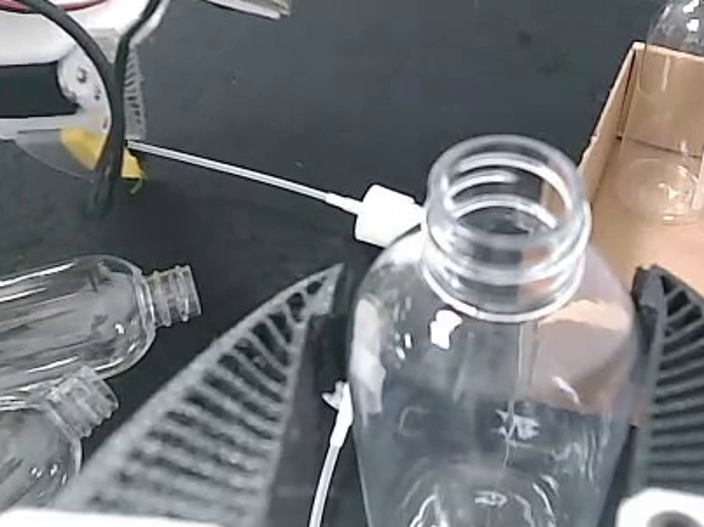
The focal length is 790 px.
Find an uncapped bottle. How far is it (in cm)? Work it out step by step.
Location: (491, 386)
Endpoints: (350, 356), (634, 356)
Span in the image = 634 - 350 = 284 px
True span ≈ 4.0 cm
Distance = focal length × true span / span in the image = 790 × 4.0 / 284 = 11.1 cm
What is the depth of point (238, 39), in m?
0.434
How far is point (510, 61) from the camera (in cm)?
42.3
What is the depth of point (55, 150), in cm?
29.0
